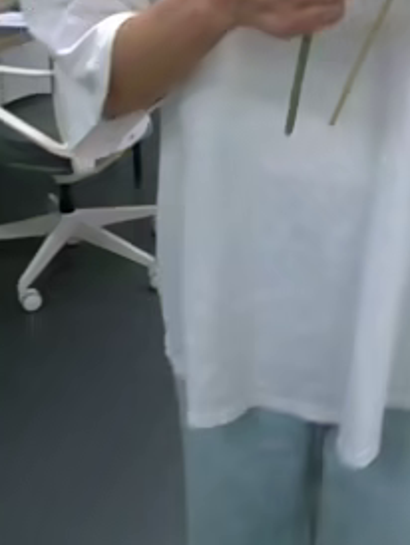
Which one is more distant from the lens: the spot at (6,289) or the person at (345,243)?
The spot at (6,289).
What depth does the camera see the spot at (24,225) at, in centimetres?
Approx. 252.1 centimetres.
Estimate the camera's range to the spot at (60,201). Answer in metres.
Approx. 2.568 metres.
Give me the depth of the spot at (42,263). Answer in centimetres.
Approx. 233.9 centimetres.
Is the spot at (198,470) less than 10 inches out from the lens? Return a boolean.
False
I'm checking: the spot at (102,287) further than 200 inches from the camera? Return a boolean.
False
